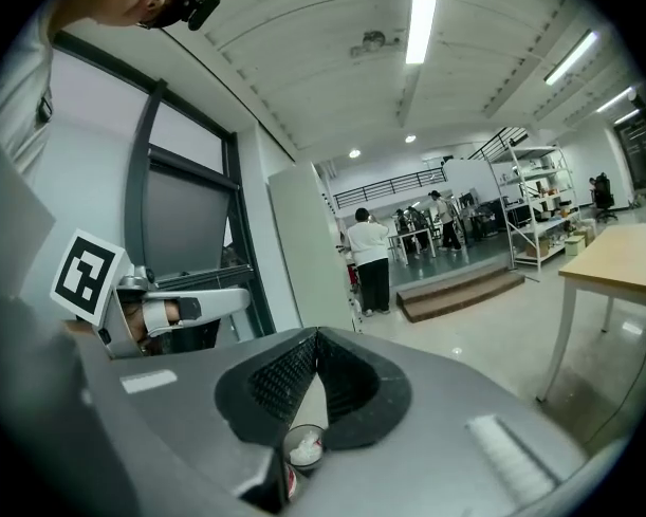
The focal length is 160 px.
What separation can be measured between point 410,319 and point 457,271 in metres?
1.162

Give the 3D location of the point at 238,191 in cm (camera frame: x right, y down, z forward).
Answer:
(-75.4, -58.7, 124.1)

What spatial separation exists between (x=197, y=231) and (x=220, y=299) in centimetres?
114.1

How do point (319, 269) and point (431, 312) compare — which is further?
point (431, 312)

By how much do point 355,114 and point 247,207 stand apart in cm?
195.2

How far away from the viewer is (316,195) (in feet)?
3.724

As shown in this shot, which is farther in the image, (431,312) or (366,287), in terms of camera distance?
(366,287)

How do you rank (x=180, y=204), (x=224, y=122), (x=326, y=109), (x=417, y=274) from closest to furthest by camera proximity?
1. (x=180, y=204)
2. (x=224, y=122)
3. (x=326, y=109)
4. (x=417, y=274)

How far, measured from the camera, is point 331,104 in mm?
1446

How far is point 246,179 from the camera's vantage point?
1.250 metres

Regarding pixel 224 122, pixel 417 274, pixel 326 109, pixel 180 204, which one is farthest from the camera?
pixel 417 274

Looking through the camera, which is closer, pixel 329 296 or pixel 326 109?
pixel 329 296

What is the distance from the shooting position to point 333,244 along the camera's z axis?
1.149m

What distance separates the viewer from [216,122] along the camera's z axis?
39.86 inches

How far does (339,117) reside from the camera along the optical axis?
1711 mm

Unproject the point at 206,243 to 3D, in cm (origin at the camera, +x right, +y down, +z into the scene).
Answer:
(-86.1, -10.1, 101.5)

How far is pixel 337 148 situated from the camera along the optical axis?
2.142 metres

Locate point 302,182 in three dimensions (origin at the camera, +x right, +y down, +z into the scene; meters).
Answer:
(-0.156, -0.591, 1.146)

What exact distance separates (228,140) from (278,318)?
1.825 meters

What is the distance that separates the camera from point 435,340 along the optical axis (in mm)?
1194

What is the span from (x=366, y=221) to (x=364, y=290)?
3.128 feet

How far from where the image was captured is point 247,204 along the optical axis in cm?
126.5

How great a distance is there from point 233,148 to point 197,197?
0.728m
